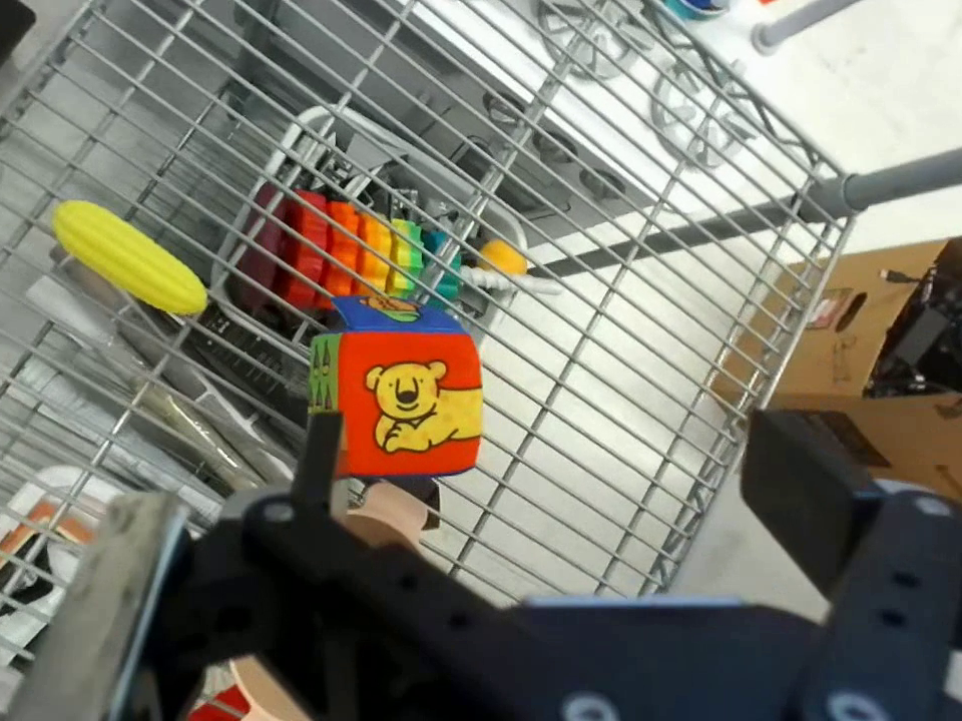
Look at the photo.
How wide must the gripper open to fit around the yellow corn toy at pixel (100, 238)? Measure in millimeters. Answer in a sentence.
Width-wise, the yellow corn toy at pixel (100, 238) comes in at 31 mm.
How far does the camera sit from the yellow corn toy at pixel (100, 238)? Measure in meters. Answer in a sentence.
Relative to the camera, the yellow corn toy at pixel (100, 238) sits at a depth of 0.393 m.
